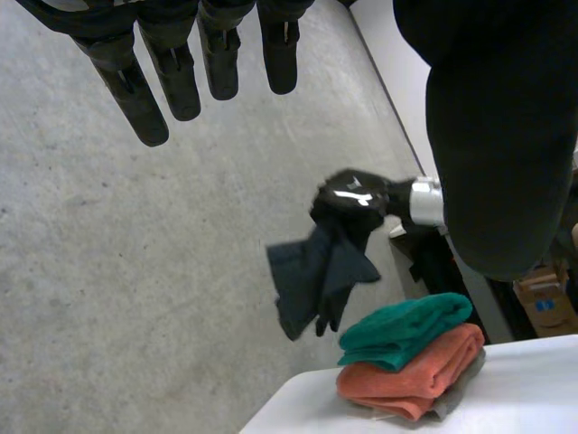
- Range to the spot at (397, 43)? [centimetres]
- The camera is separated from the spot at (397, 43) by 252.4 cm.
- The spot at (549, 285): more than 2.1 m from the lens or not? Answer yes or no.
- no
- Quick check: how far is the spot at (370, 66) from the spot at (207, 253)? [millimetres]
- In the real scene, the spot at (370, 66) and the spot at (207, 253) are separated by 2286 mm, point to point.
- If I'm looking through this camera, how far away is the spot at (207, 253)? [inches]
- The camera is separated from the spot at (207, 253) by 34.2 in.
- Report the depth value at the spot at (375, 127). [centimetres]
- Measured from the camera, the spot at (375, 127) is 219.8 cm away.
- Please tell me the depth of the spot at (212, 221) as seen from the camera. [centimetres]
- The distance from the camera to the spot at (212, 221) is 92.0 cm.
